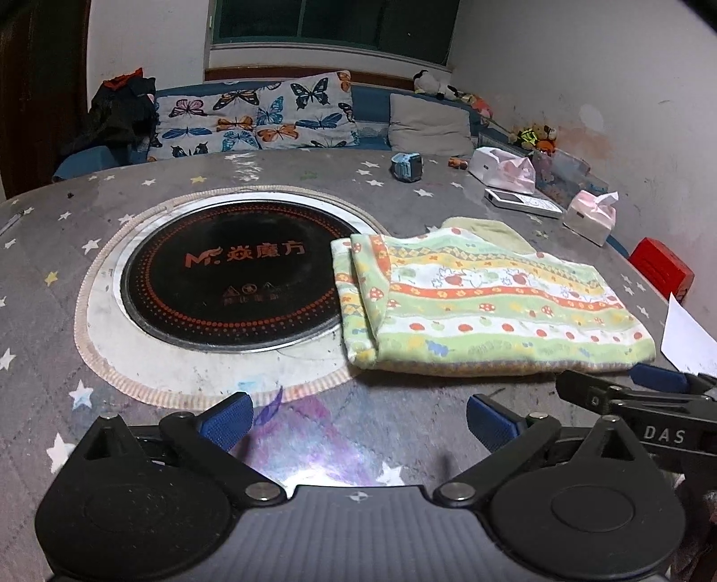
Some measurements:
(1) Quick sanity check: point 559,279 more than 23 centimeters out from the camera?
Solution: Yep
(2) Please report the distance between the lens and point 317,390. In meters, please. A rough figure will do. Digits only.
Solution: 0.20
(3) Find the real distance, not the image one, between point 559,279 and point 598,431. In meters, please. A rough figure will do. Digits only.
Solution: 0.28
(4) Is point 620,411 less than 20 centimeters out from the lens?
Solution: Yep
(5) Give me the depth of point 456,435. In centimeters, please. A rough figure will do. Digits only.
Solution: 18
